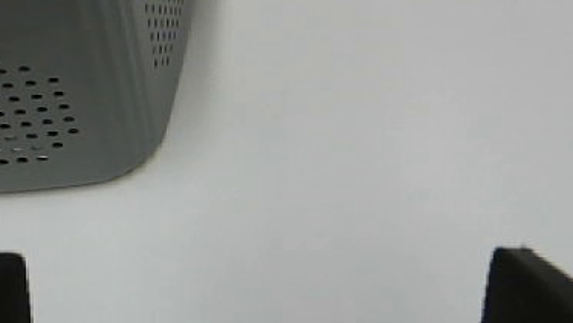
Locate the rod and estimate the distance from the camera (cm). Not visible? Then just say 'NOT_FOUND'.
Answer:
NOT_FOUND
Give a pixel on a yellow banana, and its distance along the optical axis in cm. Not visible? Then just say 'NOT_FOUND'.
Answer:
NOT_FOUND
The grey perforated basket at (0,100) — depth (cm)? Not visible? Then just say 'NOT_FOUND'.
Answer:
35.4 cm
